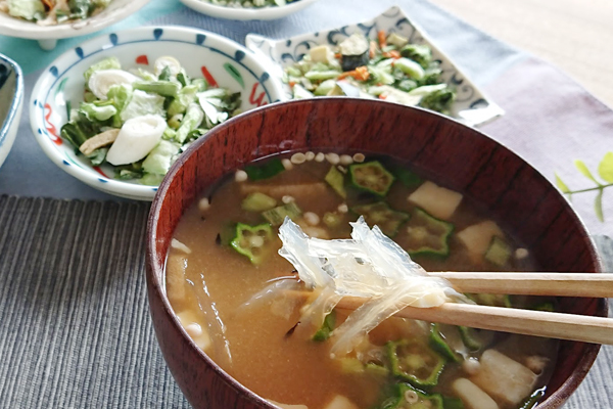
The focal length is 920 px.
Pick the nearer of the small white dish at 386,23 and the okra slice at 381,217. Answer: the okra slice
Pick the nearer of the spot at pixel 327,6 and the spot at pixel 99,135. Answer: the spot at pixel 99,135
Pick the nearer of the spot at pixel 231,242 and the spot at pixel 40,101. Answer: the spot at pixel 231,242
